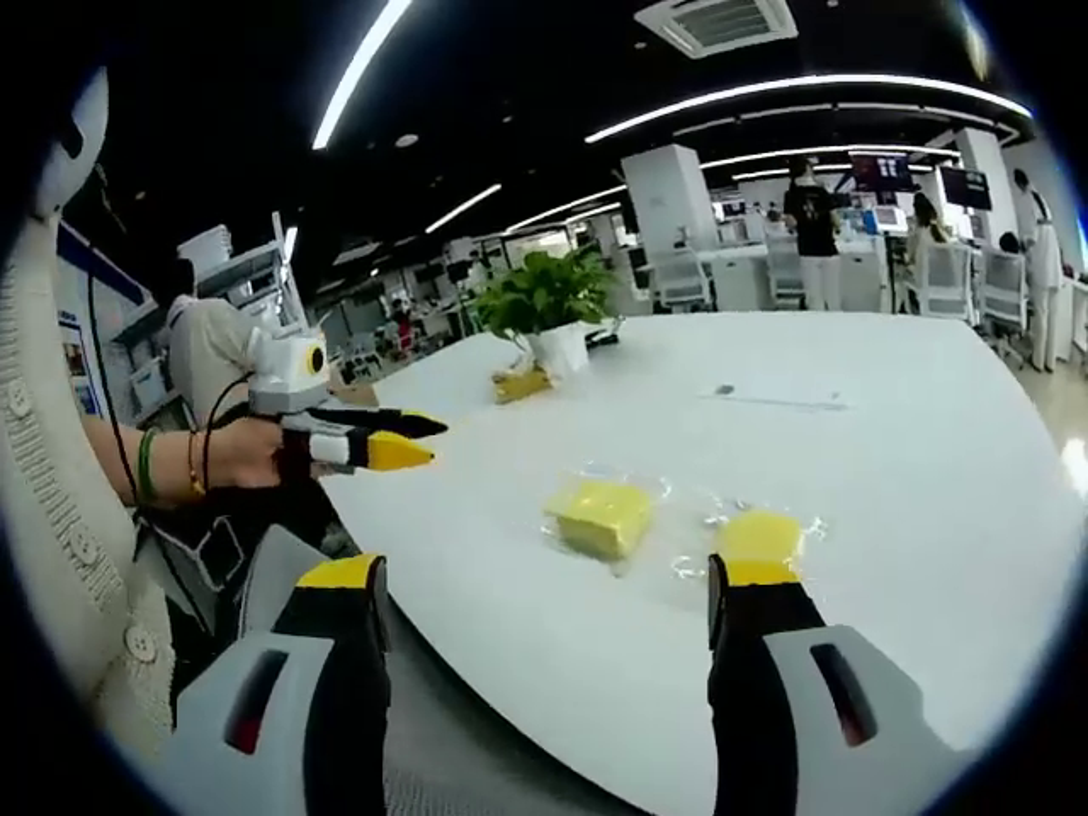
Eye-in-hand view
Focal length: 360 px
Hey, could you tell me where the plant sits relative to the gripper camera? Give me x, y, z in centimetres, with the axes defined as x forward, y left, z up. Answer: [83.1, -0.3, 22.6]
